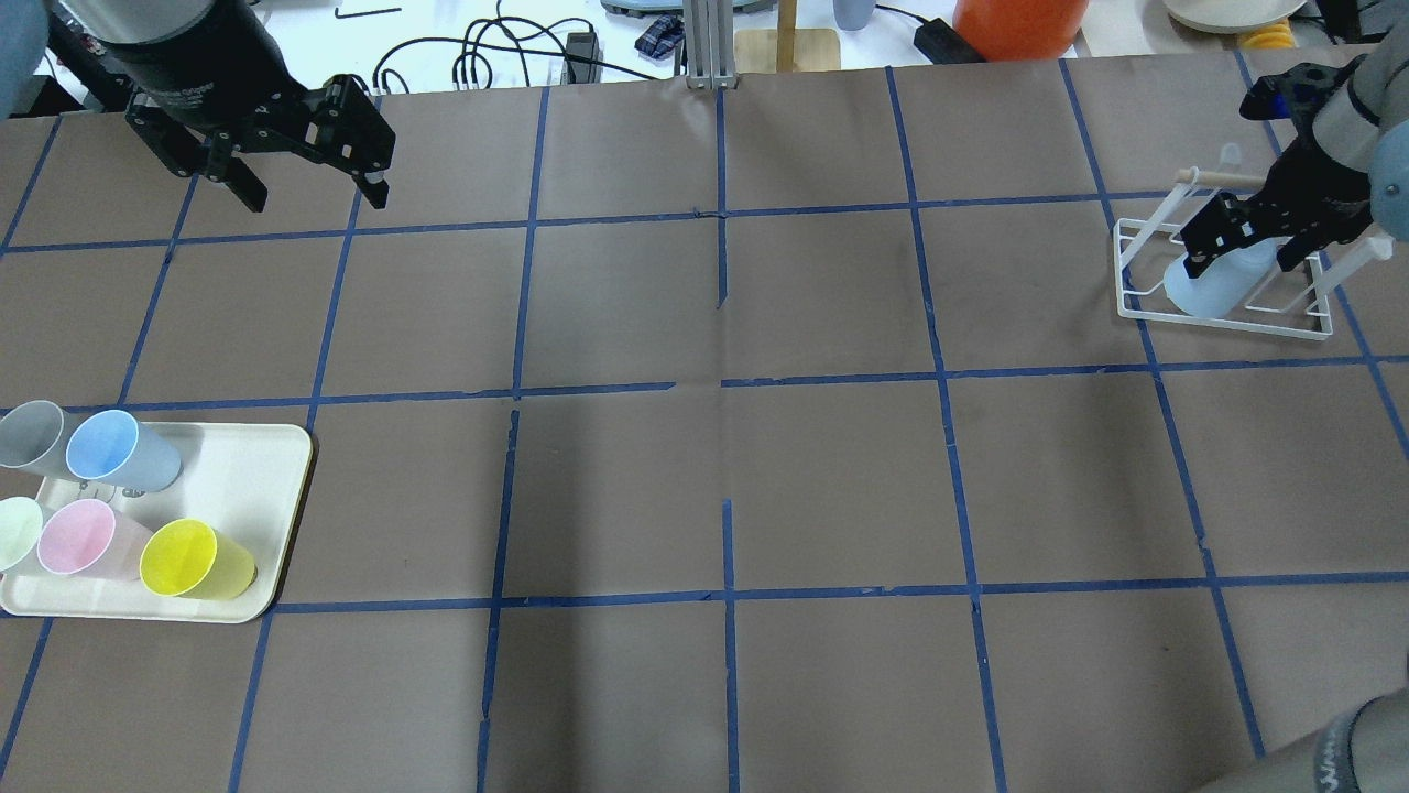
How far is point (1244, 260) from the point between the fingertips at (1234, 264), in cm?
1.4
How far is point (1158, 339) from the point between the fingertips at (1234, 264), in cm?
14.1
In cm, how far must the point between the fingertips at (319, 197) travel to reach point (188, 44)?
16.2
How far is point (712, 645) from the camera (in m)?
0.767
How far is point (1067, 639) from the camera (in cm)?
74.8
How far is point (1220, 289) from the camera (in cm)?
76.6
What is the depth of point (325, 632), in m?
0.791
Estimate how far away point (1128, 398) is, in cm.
85.2
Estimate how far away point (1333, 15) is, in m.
1.131
